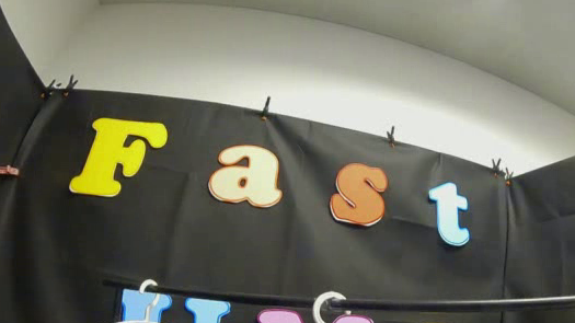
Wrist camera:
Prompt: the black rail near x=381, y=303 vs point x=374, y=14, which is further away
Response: Point x=374, y=14 sits farther back.

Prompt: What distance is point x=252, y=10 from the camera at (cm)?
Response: Depth: 256.1 centimeters.

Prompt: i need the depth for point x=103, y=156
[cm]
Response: Maybe 112.3 centimeters.

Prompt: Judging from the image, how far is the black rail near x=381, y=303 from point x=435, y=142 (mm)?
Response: I'd say 1179 millimeters.

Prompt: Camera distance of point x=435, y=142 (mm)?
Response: 1423 millimeters or so.

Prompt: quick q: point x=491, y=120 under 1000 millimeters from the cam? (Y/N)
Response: N.

